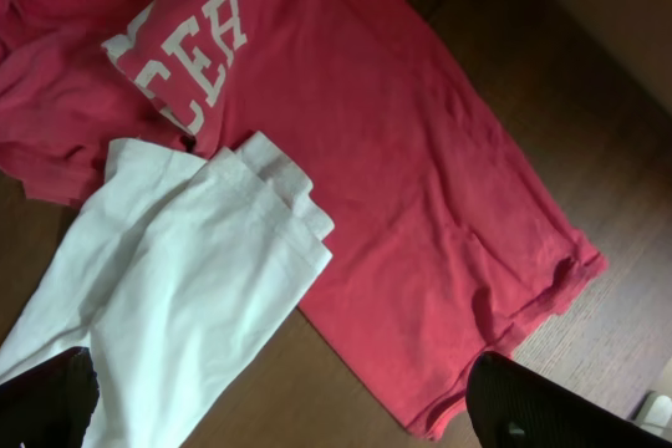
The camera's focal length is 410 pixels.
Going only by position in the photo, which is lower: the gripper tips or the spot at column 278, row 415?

the spot at column 278, row 415

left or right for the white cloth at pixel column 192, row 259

left

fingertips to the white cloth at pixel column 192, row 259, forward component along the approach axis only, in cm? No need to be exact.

19

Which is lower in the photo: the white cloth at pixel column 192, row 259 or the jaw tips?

the jaw tips

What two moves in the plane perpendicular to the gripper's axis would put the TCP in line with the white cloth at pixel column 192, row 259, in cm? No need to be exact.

left 7; down 8

